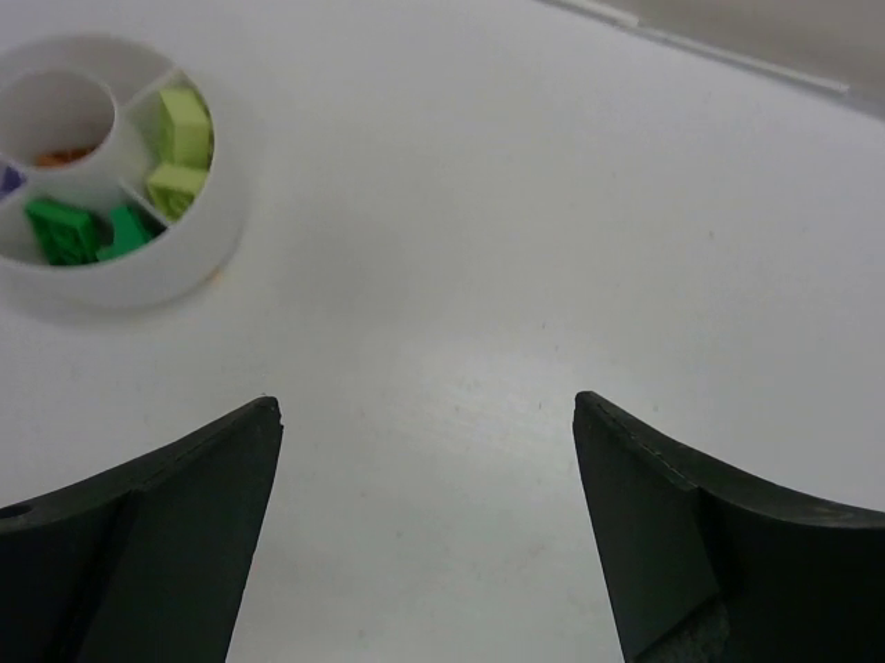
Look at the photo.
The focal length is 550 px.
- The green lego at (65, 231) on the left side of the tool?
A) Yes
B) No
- A
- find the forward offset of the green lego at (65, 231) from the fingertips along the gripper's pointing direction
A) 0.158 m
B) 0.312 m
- A
